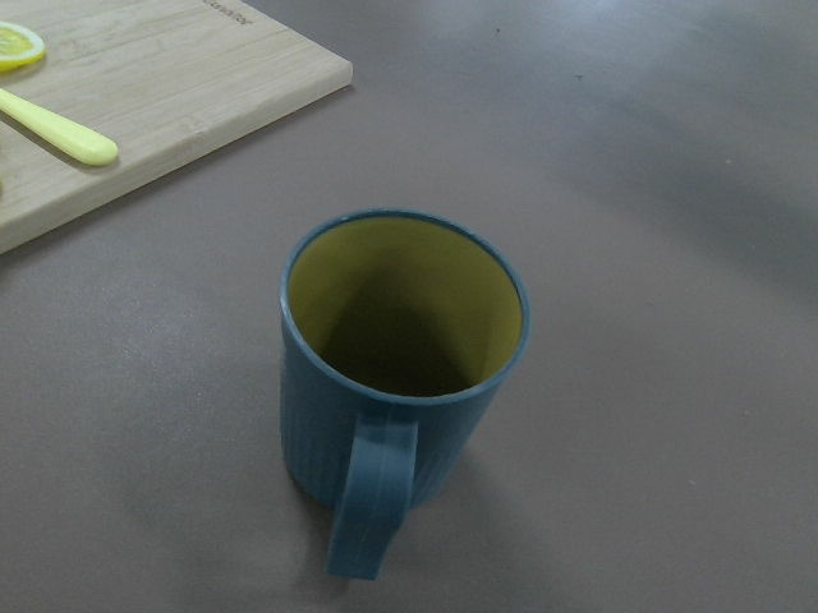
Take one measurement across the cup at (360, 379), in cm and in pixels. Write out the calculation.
Real size ≈ 11.7 cm
Edge pixels: (298, 483), (454, 224)
Apparent size = √((454 − 298)² + (483 − 224)²) = 302 px
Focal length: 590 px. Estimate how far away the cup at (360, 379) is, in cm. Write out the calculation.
Depth = focal length × real size / apparent size = 590 × 11.7 / 302 = 22.9 cm
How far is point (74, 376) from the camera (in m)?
0.255
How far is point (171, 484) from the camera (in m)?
0.233
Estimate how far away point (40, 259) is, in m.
0.291
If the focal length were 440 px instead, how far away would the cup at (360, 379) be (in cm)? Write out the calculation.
Depth = focal length × real size / apparent size = 440 × 11.7 / 302 = 17.0 cm
